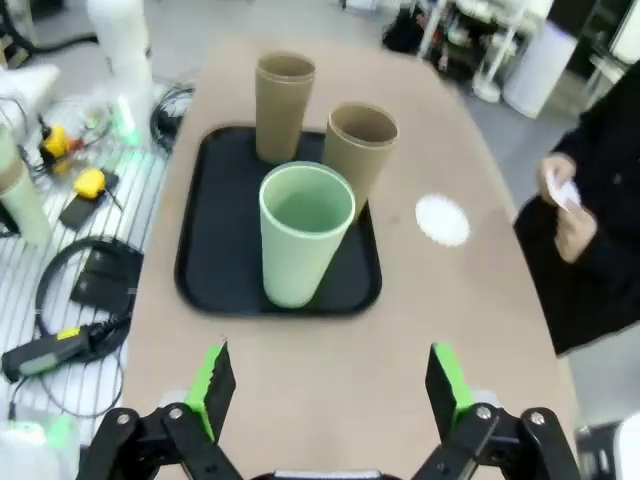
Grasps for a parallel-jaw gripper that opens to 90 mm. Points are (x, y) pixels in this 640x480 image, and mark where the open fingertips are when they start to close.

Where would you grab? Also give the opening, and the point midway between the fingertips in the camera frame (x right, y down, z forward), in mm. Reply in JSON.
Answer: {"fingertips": [[253, 232], [349, 244]], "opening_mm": 90, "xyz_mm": [-18, -12, 335]}

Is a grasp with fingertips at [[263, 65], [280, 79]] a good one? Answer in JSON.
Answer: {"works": true}

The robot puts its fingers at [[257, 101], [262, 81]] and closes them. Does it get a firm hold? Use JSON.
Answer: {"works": false, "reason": "finger_hits_object"}

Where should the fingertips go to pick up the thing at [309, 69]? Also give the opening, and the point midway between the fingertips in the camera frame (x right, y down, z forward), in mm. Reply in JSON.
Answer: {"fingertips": [[252, 80], [314, 88]], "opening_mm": 90, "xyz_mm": [-54, -238, 477]}

